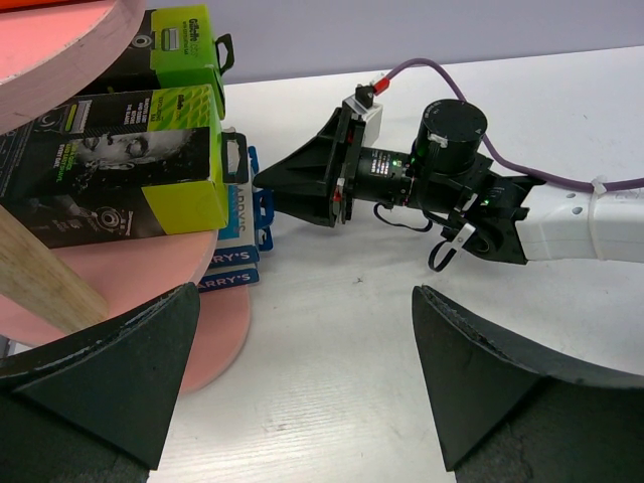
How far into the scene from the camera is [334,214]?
430 millimetres

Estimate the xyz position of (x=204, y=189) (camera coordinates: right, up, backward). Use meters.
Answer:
(-0.074, 0.036, -0.253)

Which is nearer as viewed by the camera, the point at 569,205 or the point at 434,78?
the point at 569,205

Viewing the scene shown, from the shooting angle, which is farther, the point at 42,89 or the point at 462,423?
the point at 42,89

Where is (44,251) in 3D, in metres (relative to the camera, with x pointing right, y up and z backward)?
(-0.139, -0.002, -0.197)

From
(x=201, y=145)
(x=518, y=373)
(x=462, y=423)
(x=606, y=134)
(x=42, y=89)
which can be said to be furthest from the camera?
(x=606, y=134)

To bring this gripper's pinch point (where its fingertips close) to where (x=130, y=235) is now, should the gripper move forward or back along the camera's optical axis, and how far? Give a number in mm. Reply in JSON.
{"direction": "forward", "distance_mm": 130}

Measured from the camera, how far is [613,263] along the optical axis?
0.503 meters

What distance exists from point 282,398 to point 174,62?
13.09 inches

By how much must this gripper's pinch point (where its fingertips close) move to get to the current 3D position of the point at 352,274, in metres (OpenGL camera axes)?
(0.046, -0.018, -0.345)

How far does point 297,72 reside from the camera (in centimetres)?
69.9

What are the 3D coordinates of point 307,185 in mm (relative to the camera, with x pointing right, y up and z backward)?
(-12, 60, -394)

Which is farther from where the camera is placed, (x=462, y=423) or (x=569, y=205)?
(x=569, y=205)

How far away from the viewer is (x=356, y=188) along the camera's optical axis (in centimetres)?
41.0

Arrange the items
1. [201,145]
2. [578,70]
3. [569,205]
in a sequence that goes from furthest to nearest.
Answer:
[578,70] → [569,205] → [201,145]

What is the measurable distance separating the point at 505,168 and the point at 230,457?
0.528m

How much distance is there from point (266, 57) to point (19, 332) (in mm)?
568

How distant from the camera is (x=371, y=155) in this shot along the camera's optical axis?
1.329 ft

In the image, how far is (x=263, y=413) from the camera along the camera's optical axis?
0.407 m

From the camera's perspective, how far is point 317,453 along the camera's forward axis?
38.8 centimetres

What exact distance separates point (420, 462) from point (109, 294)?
1.057ft

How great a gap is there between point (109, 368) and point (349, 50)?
702 mm

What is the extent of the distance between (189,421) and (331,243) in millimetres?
262

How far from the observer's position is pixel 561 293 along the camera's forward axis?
18.91 inches

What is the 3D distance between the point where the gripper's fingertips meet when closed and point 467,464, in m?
0.077

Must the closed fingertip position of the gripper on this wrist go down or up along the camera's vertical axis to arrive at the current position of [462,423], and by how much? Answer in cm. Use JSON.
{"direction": "down", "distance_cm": 2.7}

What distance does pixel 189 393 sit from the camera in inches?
16.32
